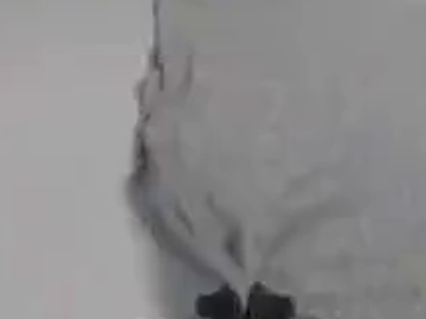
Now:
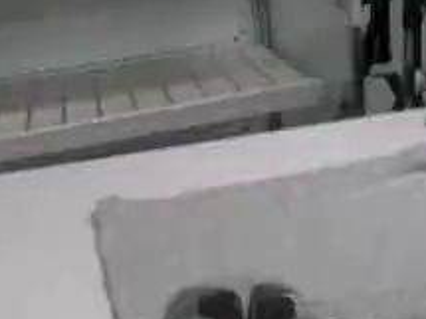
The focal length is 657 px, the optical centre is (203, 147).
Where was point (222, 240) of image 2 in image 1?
[259, 51]
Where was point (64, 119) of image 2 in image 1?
out of view
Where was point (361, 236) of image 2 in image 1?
[409, 73]
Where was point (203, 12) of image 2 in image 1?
out of view
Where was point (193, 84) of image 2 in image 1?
out of view
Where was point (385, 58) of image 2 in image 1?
out of view
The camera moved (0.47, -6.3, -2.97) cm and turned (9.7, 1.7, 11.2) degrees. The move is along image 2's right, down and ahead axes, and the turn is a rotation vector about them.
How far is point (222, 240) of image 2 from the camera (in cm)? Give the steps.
Same point in image 1: (259, 51)
Lens distortion: small
With the camera's turn undone = (259, 51) rotated by (-9.7, -1.7, -11.2) degrees = (230, 155)
Parallax in y = 155 - 240 = -85 px
Pixels from centre = 155 - 147 = 8 px
Depth = (focal length × move down - pixels from centre × move ahead) / parallax = (657 × (-6.3) - 8 × (-2.97)) / (-85) = (-4139.1 - (-23.76)) / (-85) = -4115.34 / (-85) = 48.4 cm
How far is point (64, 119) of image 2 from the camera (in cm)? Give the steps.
Same point in image 1: out of view, so can't triangulate
Estimated depth ≈ 107.7 cm
